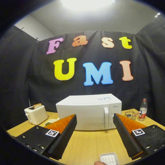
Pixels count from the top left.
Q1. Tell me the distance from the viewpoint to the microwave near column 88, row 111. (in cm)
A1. 39.4 cm

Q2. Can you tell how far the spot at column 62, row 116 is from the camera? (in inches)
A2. 16.7 in

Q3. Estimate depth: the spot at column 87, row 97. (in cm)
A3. 54.6 cm

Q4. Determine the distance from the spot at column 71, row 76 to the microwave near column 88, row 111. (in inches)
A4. 23.9 in

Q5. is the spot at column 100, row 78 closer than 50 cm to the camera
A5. no

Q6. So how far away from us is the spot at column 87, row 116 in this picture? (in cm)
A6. 39.7 cm

